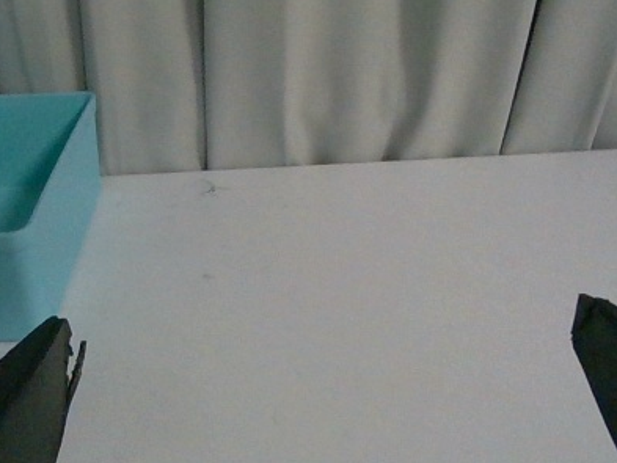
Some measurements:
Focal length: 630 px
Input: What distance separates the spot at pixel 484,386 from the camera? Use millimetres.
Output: Roughly 442 millimetres from the viewpoint.
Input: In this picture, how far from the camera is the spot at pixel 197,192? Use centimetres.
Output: About 63.5 centimetres.
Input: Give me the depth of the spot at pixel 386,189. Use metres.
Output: Looks like 0.649 metres.
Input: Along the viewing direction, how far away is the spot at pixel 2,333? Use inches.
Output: About 17.5 inches.
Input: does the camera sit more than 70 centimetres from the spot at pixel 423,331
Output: No
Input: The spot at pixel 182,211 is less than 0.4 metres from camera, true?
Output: No
